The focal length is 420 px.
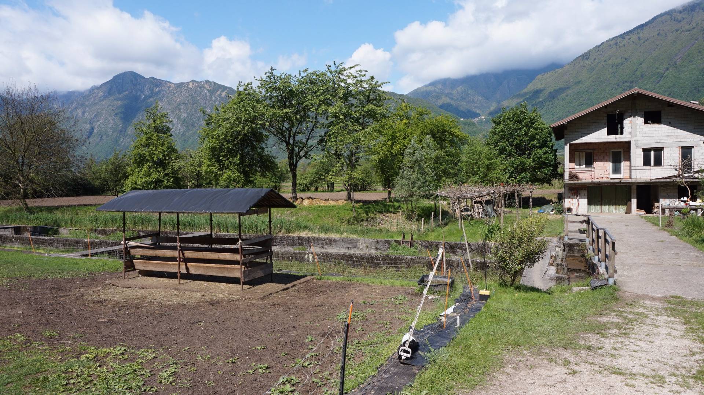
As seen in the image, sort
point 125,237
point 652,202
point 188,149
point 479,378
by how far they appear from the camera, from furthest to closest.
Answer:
point 188,149 → point 652,202 → point 125,237 → point 479,378

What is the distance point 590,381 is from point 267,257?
10029 mm

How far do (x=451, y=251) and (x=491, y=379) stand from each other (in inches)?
461

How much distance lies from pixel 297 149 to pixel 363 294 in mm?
29996

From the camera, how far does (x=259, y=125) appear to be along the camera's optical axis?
3488cm

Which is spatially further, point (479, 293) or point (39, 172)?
point (39, 172)

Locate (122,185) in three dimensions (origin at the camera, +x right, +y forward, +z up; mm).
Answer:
(-31612, 58375, 1690)

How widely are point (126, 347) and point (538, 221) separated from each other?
31.2 ft

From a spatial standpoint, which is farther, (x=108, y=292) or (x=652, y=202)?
(x=652, y=202)

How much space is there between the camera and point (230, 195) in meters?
12.1

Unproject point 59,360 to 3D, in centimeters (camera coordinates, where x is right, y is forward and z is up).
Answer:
(-447, 649, -249)

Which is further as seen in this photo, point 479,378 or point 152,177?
point 152,177

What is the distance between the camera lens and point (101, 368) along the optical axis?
20.2 ft

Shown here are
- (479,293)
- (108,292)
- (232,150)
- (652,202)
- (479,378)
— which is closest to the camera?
(479,378)

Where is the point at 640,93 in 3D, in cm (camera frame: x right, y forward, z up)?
(1917, 2820, 694)

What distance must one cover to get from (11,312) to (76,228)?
1951 cm

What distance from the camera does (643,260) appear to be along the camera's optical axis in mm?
13344

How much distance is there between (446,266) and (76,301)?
1057 centimetres

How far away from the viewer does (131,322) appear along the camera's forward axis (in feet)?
28.6

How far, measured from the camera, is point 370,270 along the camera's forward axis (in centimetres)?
1542

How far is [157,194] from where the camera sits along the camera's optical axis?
13.4 m

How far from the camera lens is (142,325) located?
27.8 feet

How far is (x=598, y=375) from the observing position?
541 cm
